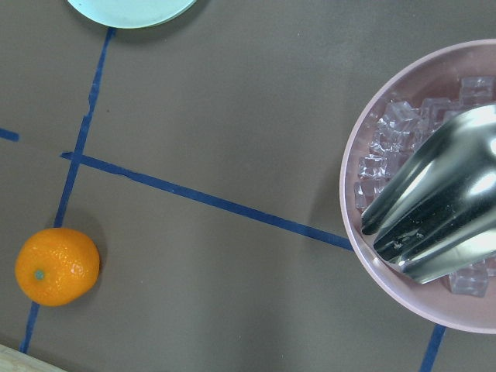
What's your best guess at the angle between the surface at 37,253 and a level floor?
approx. 13 degrees
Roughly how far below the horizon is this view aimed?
approx. 82 degrees
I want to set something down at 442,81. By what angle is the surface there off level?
approx. 68 degrees
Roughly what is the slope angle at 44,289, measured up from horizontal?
approx. 8 degrees
